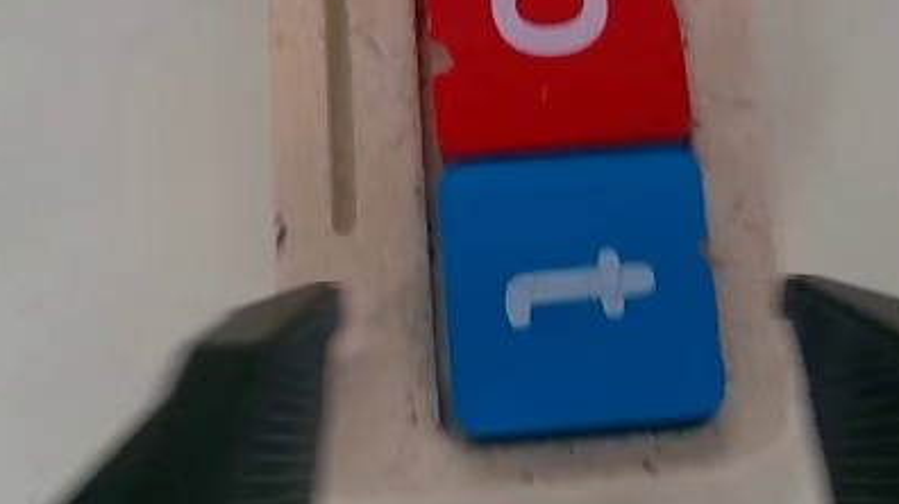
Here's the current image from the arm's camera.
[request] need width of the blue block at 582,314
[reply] Something like 3.0 cm.
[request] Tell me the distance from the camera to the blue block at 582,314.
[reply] The depth is 9.9 cm.
